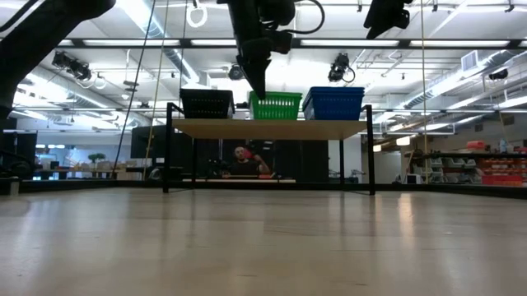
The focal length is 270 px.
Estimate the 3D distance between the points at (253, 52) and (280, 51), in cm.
12.8
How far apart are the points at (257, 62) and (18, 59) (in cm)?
37.0
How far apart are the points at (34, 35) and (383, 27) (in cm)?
58.7
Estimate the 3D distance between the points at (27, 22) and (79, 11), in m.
0.07
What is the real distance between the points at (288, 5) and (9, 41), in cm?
46.9
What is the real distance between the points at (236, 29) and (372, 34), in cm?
26.3
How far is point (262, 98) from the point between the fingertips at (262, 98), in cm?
0.6
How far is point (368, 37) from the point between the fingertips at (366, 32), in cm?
1.9
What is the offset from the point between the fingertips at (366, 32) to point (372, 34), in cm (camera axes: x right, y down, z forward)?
1.6, -0.1, 1.3
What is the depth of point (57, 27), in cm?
41.7
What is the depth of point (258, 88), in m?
0.55
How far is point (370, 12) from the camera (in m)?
0.48
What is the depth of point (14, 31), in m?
0.39
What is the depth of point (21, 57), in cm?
39.5
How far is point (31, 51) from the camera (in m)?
0.40
